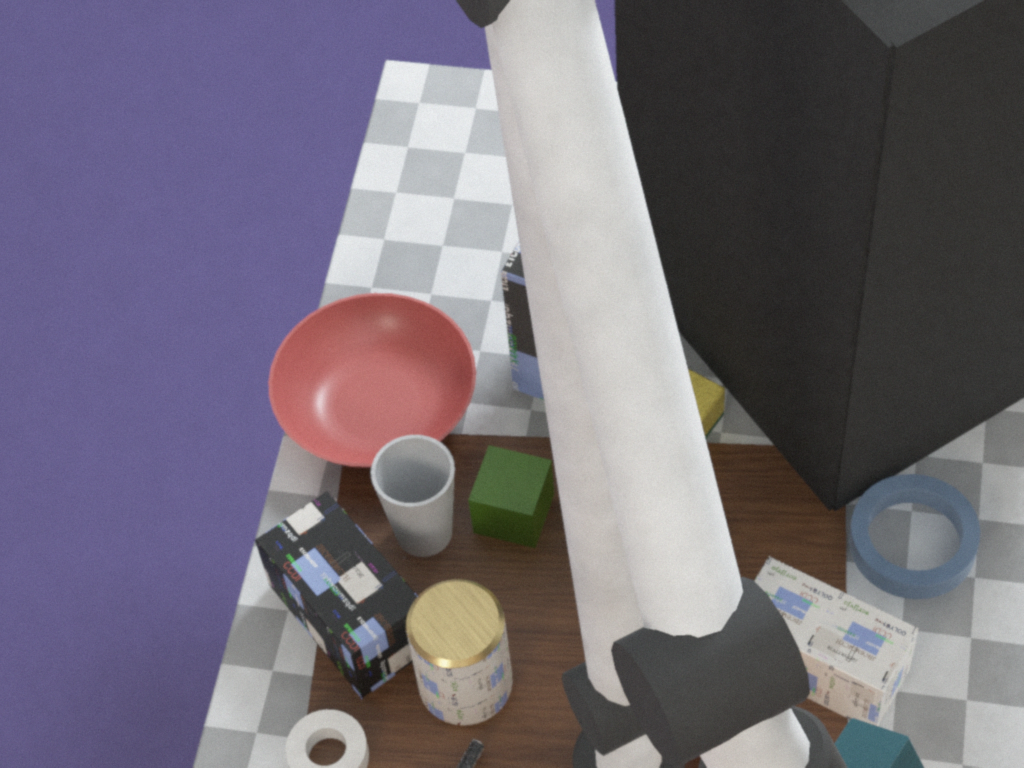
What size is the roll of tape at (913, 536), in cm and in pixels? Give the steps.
True size ≈ 10.1 cm
Edge pixels: (852, 521), (976, 552)
Apparent size = sqrt((976 - 852)^2 + (552 - 521)^2) = 128 px
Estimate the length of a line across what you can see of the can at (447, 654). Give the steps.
True size ≈ 7.2 cm
Edge pixels: (413, 661), (507, 642)
Apparent size = sqrt((507 - 413)^2 + (661 - 642)^2) = 96 px
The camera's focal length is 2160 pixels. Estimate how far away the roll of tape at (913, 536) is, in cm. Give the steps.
Distance = focal length * true size / apparent size = 2160 * 10.1 / 128 = 170.4 cm
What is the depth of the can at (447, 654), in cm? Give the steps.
Distance = focal length * true size / apparent size = 2160 * 7.2 / 96 = 162.0 cm
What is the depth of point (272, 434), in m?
2.706
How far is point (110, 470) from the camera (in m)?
2.691
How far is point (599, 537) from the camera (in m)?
1.347
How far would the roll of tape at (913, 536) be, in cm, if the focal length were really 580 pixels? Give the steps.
Distance = focal length * true size / apparent size = 580 * 10.1 / 128 = 45.8 cm
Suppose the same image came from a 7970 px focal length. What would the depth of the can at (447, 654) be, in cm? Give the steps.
Distance = focal length * true size / apparent size = 7970 * 7.2 / 96 = 597.8 cm
